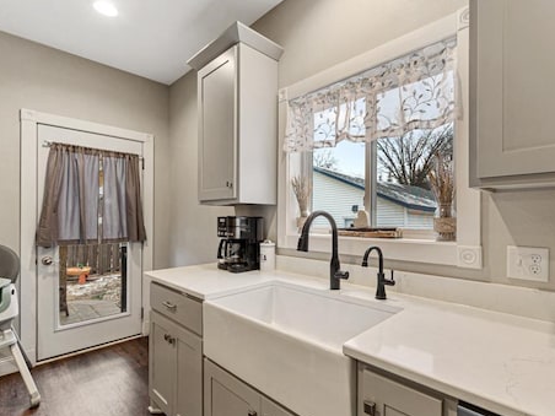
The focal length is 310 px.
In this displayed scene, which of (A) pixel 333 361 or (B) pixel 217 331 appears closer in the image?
(A) pixel 333 361

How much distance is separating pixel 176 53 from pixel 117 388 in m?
2.73

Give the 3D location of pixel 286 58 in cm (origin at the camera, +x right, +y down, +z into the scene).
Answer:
(7, -102, 212)

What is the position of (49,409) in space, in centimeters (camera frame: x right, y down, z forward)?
(-143, 128, 217)

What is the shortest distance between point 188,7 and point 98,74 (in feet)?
4.49

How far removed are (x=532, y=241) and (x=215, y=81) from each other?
201cm

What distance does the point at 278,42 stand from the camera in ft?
7.18

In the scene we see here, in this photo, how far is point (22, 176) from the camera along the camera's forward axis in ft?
8.91

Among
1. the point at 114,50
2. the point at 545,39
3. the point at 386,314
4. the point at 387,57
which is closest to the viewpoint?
the point at 545,39

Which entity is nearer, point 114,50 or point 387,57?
point 387,57

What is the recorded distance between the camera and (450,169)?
4.49 ft

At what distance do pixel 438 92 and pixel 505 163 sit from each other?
598 millimetres

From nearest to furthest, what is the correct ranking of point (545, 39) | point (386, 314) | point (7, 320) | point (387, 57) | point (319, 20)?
1. point (545, 39)
2. point (386, 314)
3. point (387, 57)
4. point (319, 20)
5. point (7, 320)

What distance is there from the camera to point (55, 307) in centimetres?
291

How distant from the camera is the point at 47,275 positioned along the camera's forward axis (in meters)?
2.87

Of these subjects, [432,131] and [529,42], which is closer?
[529,42]

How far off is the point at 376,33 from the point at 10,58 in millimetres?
2854

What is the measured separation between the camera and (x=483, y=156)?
2.91 feet

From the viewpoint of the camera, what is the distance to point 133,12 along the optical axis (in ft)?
7.68

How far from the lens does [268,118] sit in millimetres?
2124

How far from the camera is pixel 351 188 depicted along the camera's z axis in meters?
1.87

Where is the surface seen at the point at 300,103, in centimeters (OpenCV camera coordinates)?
(16, -68, 202)

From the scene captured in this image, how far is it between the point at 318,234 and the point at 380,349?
1090mm
